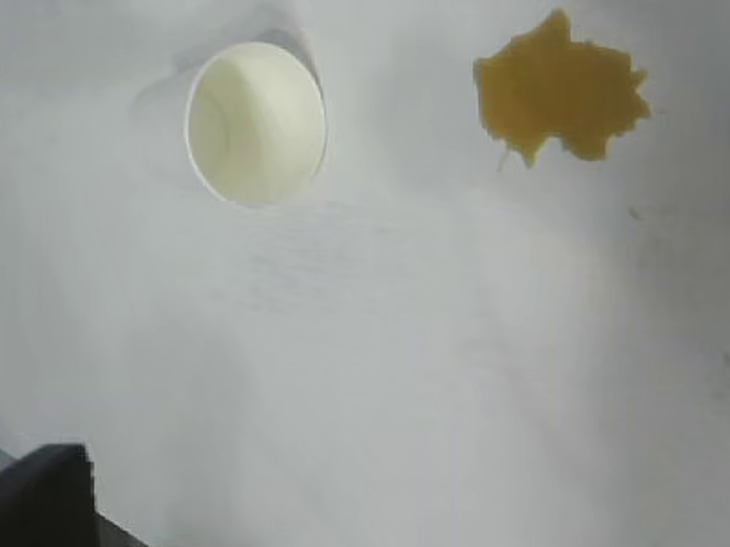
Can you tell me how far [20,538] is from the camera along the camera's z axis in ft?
0.337

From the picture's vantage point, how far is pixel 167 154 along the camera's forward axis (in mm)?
501

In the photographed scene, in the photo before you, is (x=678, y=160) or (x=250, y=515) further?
(x=250, y=515)

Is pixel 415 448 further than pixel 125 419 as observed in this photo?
No

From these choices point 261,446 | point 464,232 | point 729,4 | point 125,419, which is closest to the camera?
point 729,4

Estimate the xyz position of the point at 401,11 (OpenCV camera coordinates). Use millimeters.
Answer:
(15, -105, 373)

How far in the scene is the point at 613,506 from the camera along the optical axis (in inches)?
13.01

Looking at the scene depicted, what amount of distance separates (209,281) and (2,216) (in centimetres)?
23.0

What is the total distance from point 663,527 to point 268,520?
22.0cm

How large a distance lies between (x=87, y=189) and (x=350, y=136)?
22.3cm

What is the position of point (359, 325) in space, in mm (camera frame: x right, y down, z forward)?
(-2, 23, 413)

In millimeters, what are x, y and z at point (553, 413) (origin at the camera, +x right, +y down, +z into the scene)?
(71, 53, 345)

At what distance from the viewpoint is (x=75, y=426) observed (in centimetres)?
60.4

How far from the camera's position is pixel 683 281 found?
0.302m

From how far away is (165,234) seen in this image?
51.0 centimetres

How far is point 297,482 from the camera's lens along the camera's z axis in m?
0.454

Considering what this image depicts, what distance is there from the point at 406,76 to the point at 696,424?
0.175m

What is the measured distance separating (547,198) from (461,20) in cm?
7.7

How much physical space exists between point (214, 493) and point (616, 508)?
0.806 ft

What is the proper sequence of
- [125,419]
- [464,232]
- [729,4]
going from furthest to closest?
[125,419], [464,232], [729,4]

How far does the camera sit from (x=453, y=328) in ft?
1.228

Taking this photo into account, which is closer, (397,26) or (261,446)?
(397,26)

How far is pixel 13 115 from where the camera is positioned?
615mm
